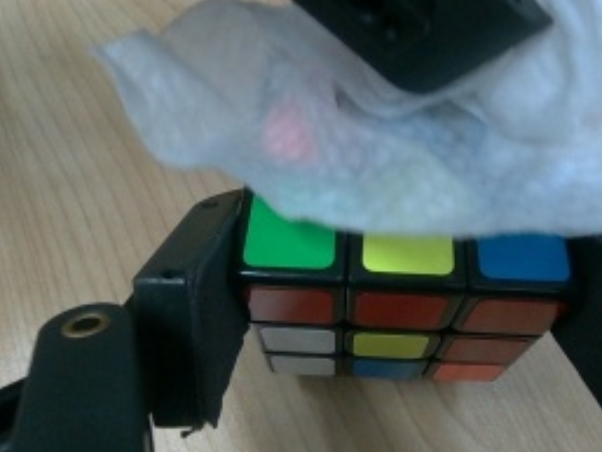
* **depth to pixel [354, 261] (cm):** 7.8
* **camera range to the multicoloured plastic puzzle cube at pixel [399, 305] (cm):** 8.0
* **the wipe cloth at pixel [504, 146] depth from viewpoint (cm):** 8.6
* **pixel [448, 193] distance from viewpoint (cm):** 8.6
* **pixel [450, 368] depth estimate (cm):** 10.1
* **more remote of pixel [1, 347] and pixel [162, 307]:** pixel [1, 347]
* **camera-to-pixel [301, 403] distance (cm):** 13.8
